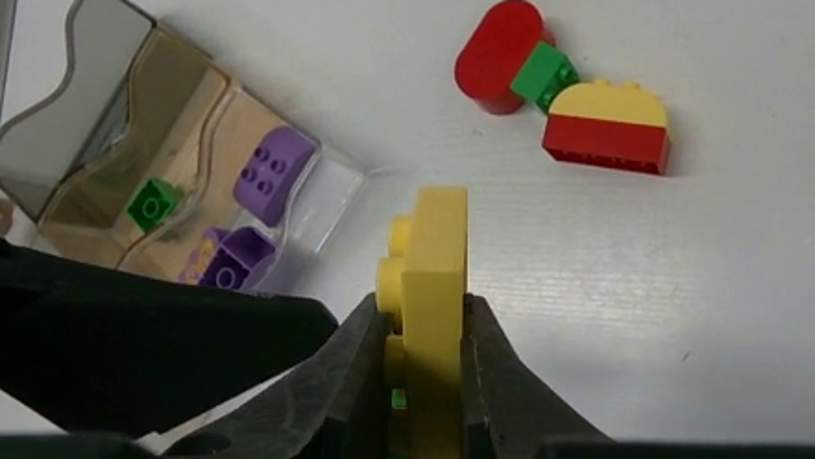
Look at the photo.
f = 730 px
Range to the small green brick at [546, 74] (cm)? No need to be exact. Say it as you would aloud.
Forty centimetres
Wider than 1.3 centimetres? I mean the small green brick at [546, 74].
Yep
